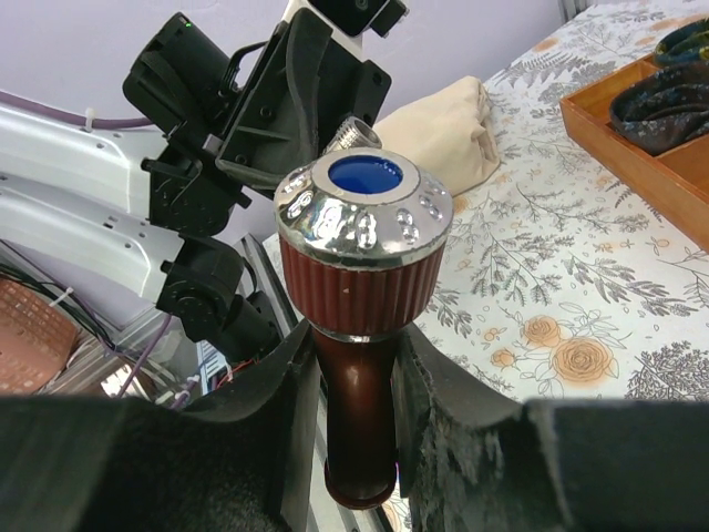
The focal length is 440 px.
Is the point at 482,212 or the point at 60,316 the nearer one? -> The point at 482,212.
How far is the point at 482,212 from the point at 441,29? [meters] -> 0.416 m.
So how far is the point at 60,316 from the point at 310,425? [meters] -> 0.887 m.
